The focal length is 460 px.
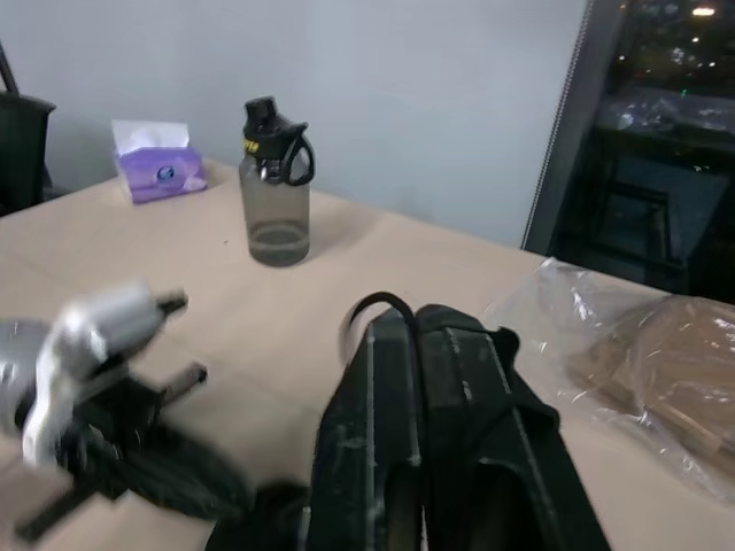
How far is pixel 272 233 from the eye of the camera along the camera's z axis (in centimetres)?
55.8

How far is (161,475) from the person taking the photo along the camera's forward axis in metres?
0.235

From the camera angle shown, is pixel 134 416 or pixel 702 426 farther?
pixel 702 426

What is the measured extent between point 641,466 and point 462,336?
1.271ft

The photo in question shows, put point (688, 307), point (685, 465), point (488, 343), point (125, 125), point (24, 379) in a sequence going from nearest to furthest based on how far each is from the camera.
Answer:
1. point (488, 343)
2. point (24, 379)
3. point (685, 465)
4. point (688, 307)
5. point (125, 125)

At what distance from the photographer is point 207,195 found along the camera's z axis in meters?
0.745

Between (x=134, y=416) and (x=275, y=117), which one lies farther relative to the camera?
(x=275, y=117)

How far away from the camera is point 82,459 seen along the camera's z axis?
238mm

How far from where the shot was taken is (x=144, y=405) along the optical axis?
24.2 centimetres

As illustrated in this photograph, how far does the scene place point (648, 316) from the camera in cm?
47.9

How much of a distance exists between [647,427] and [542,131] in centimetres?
54.0

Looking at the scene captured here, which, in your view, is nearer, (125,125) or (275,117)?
(275,117)

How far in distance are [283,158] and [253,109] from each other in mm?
64

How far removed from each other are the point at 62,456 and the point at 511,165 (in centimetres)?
77.2

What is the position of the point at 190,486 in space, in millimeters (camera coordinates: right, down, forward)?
(-92, 109, 235)

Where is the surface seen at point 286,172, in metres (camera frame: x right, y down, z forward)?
(-0.089, -0.119, 0.511)

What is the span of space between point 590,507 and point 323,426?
3.6cm

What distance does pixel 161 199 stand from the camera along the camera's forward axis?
28.72 inches

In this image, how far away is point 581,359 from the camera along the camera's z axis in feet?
1.464

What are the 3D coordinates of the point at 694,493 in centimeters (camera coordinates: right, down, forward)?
(25.8, 16.9, 35.3)

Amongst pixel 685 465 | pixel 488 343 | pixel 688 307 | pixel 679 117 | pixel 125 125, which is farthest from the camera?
pixel 679 117

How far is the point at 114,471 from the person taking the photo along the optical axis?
0.237 metres

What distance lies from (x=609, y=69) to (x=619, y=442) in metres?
0.604
